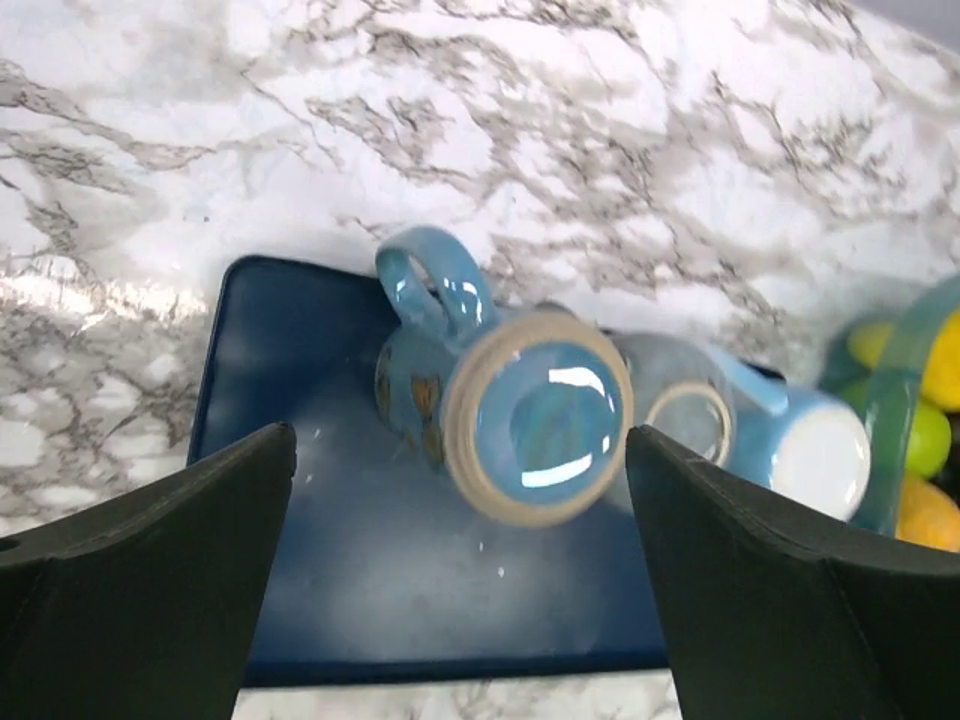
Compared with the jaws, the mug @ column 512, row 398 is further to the right in the image.
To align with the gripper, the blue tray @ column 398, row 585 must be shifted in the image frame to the right.
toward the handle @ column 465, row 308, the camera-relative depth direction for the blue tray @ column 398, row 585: closer
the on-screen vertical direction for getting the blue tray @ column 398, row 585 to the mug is up
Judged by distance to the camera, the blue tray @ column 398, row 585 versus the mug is farther.
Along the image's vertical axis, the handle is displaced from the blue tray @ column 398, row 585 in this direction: up.
